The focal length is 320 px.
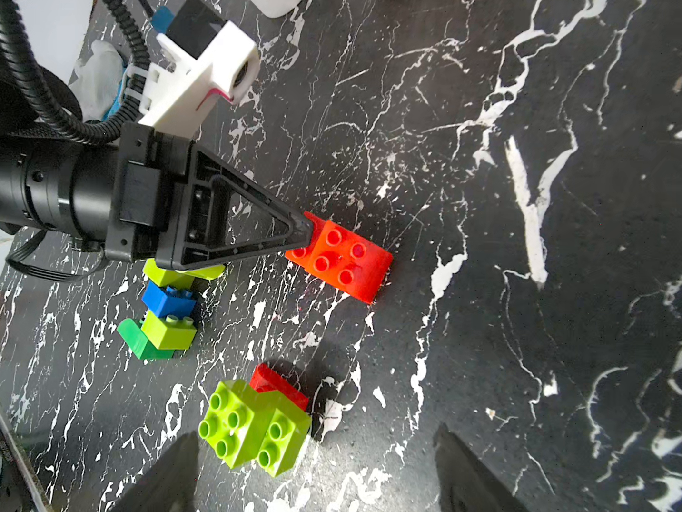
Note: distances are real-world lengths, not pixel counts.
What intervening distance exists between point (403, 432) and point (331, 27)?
299mm

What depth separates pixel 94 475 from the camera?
0.302 meters

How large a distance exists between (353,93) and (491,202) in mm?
134

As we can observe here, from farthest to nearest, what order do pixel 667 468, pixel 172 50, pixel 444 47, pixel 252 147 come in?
pixel 252 147, pixel 444 47, pixel 172 50, pixel 667 468

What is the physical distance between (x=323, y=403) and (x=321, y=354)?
0.030 metres

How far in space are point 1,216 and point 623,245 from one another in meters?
0.322

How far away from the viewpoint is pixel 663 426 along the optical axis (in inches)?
5.62

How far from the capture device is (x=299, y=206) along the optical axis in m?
0.256

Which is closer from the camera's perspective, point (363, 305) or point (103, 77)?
point (363, 305)

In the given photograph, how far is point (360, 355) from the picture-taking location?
20.7 cm

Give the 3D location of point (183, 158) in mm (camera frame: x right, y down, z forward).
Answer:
(-81, -46, 160)

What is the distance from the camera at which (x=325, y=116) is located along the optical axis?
10.44 inches

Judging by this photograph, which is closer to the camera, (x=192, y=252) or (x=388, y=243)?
(x=192, y=252)

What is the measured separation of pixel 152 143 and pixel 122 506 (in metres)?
0.142

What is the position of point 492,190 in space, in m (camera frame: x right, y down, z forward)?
(0.087, -0.035, 0.195)

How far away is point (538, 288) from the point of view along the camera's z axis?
173mm

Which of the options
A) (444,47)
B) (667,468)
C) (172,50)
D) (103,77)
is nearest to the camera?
(667,468)

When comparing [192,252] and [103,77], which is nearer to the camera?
[192,252]

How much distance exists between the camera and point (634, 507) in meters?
0.140

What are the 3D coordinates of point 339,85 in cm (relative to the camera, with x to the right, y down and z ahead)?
(-0.3, -12.8, 26.6)

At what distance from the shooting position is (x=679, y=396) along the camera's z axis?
0.143 meters

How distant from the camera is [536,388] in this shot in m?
0.164

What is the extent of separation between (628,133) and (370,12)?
19.7cm
